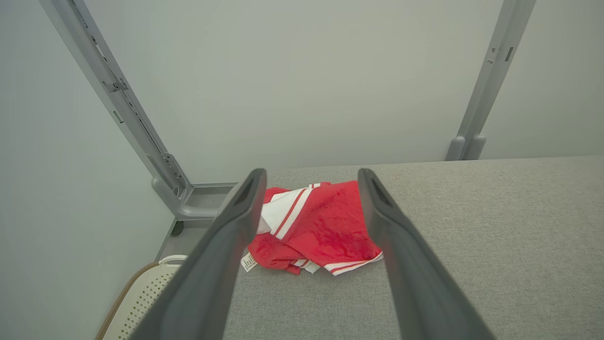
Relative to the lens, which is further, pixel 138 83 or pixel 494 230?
pixel 138 83

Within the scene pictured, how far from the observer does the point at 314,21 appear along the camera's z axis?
53.2 centimetres

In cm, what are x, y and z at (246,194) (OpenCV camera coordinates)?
(-2.1, 1.2, 9.1)

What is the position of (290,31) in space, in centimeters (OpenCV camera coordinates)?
(-2.5, -31.6, 54.7)

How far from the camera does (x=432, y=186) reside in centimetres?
40.2

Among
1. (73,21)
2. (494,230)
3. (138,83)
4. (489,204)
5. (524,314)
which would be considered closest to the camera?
(524,314)

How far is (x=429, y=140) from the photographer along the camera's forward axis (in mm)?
724

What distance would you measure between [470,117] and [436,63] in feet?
0.710

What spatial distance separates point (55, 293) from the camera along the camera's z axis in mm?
386

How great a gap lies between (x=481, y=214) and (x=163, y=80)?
786 millimetres

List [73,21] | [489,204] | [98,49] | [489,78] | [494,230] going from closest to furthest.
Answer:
[494,230] → [489,204] → [73,21] → [98,49] → [489,78]

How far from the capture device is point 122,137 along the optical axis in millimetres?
579

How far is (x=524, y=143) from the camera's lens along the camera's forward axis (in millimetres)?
713

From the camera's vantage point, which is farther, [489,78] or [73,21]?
[489,78]

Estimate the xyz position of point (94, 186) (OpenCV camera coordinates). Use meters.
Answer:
(-0.453, 0.051, 0.490)

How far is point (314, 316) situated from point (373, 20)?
59.3 cm

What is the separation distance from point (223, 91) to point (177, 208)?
1.356 ft

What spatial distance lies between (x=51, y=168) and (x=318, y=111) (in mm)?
605

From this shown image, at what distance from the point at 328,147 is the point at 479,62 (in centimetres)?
45.9

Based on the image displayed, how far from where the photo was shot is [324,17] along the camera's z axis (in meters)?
0.526

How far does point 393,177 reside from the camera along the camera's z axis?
1.425 ft

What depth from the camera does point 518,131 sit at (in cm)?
68.7
